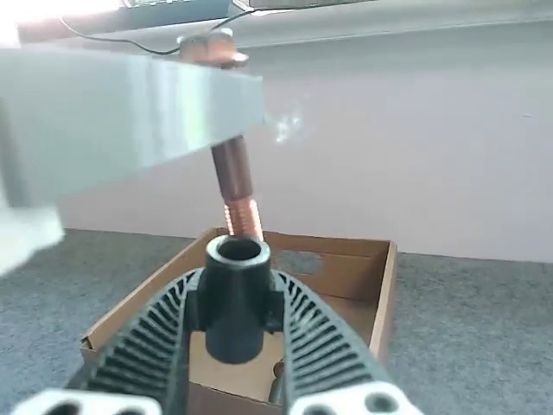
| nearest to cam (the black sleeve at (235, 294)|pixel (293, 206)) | The black sleeve at (235, 294). |
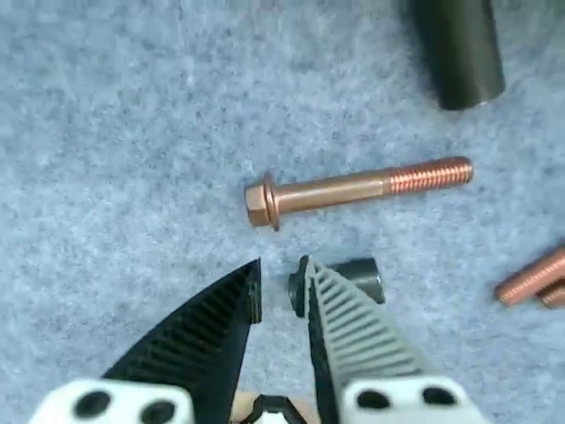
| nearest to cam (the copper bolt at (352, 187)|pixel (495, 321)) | The copper bolt at (352, 187). |
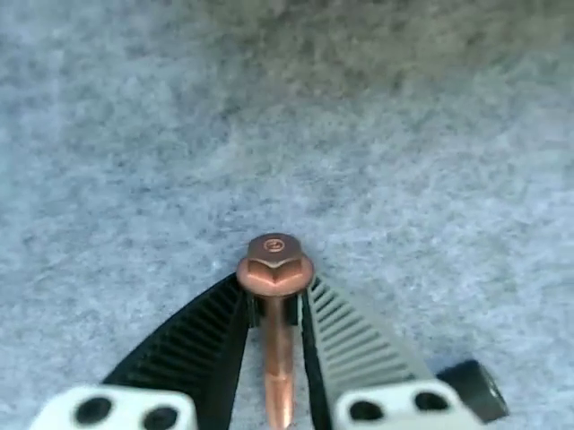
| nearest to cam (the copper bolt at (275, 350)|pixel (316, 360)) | Pixel (316, 360). |
